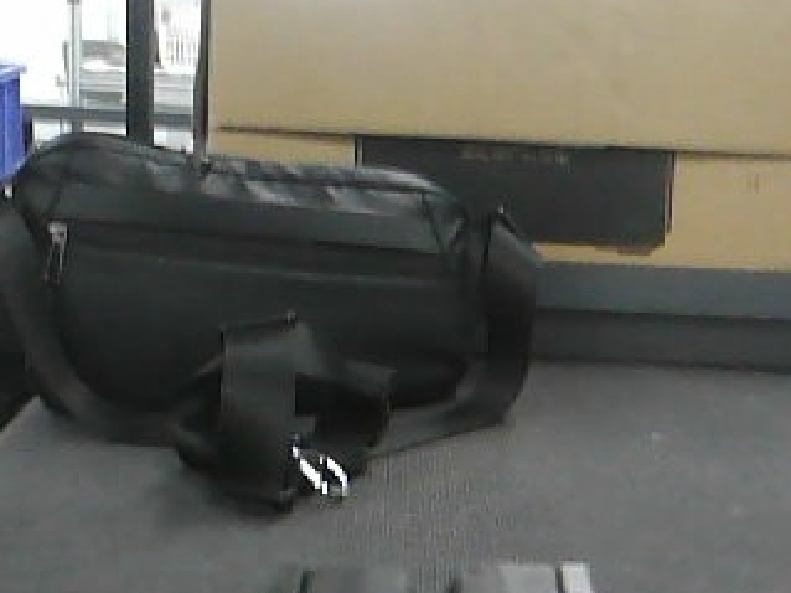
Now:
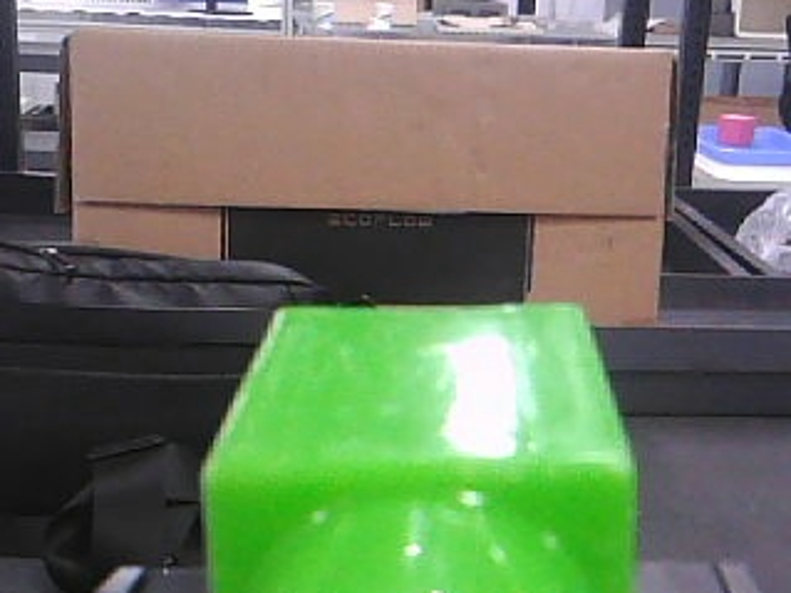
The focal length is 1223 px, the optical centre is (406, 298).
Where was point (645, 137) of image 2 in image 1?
out of view
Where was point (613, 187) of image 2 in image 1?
[761, 123]
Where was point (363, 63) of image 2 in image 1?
out of view
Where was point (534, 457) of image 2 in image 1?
out of view
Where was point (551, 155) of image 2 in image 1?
[695, 90]
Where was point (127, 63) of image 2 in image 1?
out of view
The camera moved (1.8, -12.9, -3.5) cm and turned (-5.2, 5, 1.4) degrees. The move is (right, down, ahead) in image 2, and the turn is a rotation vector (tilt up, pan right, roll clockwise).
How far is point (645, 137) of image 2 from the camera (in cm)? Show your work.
Same point in image 1: out of view, so can't triangulate
Depth ≈ 93.8 cm
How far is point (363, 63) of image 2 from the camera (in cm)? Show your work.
Same point in image 1: out of view, so can't triangulate
Depth ≈ 90.2 cm
